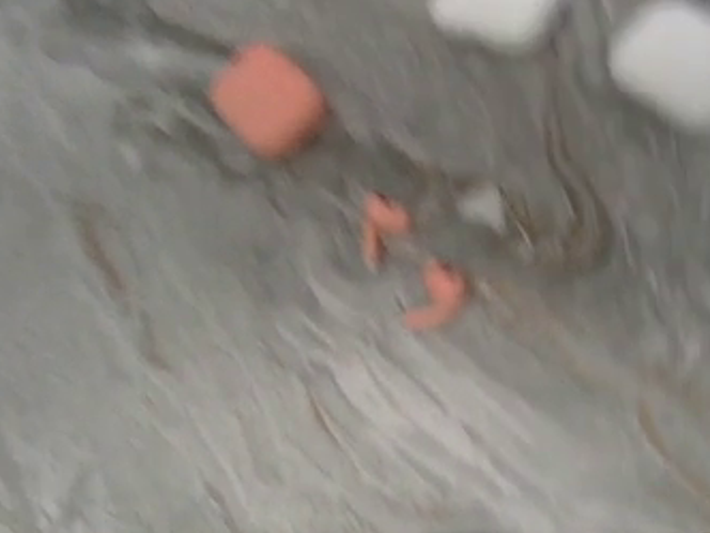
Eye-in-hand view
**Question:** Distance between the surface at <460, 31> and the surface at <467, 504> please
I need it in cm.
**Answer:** 20.8

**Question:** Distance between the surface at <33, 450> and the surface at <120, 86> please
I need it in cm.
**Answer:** 20.2

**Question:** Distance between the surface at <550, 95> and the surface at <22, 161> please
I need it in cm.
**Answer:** 30.1

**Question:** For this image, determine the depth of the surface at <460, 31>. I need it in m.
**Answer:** 0.380

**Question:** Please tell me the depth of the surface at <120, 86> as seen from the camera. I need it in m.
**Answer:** 0.474

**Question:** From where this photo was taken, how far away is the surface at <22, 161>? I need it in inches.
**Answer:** 19.1

